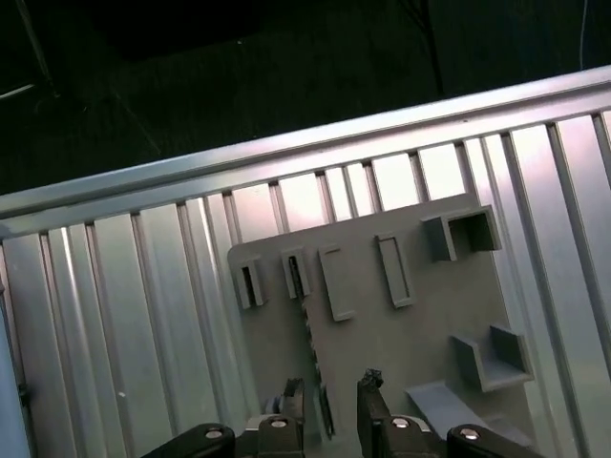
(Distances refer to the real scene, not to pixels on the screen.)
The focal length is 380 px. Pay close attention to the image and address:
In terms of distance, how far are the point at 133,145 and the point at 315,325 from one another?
1045 mm

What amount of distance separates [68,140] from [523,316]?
1.277 meters

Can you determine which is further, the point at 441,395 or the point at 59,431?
the point at 59,431

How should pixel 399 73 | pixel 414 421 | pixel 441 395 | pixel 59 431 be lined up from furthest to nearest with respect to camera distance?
pixel 399 73 > pixel 59 431 > pixel 441 395 > pixel 414 421

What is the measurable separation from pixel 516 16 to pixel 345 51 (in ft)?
1.785

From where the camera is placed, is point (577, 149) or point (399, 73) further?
point (399, 73)

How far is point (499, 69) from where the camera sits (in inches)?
44.89

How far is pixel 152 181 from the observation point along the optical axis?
31.7cm

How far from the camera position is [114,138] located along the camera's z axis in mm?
1141

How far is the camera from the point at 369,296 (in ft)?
0.992

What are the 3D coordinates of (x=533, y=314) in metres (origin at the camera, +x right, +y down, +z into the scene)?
(0.188, 0.066, 0.308)

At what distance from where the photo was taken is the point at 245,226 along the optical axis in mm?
313

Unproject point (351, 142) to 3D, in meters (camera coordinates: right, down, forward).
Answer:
(0.040, -0.077, 0.317)

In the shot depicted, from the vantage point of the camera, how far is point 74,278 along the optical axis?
312 millimetres

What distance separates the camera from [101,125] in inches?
45.01

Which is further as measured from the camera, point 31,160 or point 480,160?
point 31,160

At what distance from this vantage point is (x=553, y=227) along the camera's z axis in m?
0.311

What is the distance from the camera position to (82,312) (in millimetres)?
310

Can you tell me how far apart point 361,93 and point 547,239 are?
92.5 cm

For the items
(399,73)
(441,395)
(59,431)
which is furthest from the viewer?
(399,73)

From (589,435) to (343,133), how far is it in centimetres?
31.7

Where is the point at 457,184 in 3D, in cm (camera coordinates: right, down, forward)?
(12.8, -4.1, 31.3)

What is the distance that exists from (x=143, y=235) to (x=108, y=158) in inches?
38.12
